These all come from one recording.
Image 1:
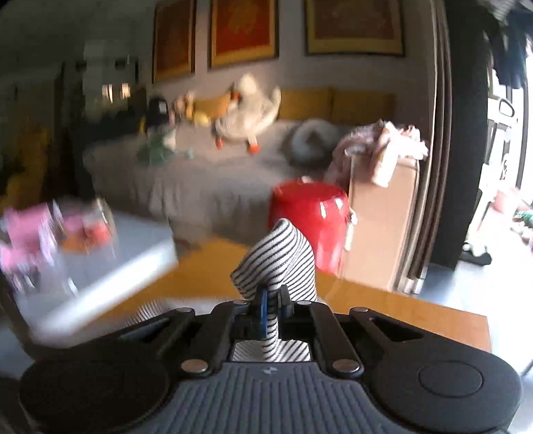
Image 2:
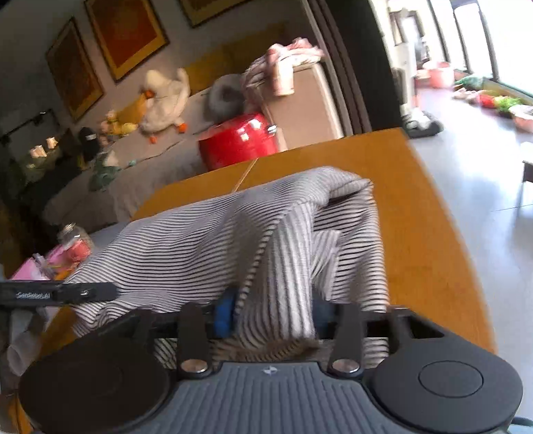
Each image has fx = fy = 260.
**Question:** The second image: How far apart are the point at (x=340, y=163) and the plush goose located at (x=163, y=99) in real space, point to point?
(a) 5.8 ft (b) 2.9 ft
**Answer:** (a) 5.8 ft

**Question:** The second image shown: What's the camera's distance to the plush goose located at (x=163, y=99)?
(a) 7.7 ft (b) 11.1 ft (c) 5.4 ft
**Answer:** (c) 5.4 ft

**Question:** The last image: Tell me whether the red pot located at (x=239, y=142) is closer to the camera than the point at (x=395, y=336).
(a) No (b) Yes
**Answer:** (a) No

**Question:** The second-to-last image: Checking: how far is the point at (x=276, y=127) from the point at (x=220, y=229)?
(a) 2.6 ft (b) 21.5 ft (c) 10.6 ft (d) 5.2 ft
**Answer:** (a) 2.6 ft

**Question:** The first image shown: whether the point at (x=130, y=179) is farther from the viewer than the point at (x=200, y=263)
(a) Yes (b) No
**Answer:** (a) Yes

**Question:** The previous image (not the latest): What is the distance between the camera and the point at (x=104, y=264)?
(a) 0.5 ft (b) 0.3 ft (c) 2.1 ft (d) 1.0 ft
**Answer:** (c) 2.1 ft

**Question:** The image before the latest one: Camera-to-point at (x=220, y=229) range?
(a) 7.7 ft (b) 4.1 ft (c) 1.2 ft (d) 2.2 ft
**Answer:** (b) 4.1 ft

